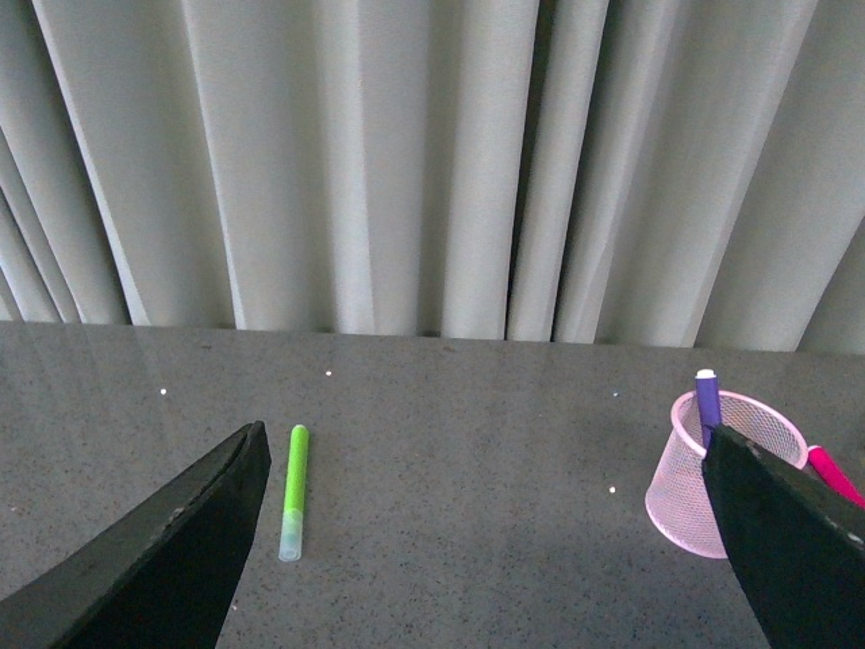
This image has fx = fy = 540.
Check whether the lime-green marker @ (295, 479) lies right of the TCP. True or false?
false
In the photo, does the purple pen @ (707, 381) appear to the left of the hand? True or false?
false
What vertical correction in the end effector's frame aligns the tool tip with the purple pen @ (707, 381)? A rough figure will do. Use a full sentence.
For the arm to point straight at the purple pen @ (707, 381), its up/down shift in the end effector's frame is 0.17 metres down.
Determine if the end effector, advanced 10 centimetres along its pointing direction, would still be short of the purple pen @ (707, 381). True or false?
true
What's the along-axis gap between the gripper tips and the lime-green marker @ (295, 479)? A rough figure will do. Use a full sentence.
The approach-axis offset between the TCP and the lime-green marker @ (295, 479) is 0.24 metres.
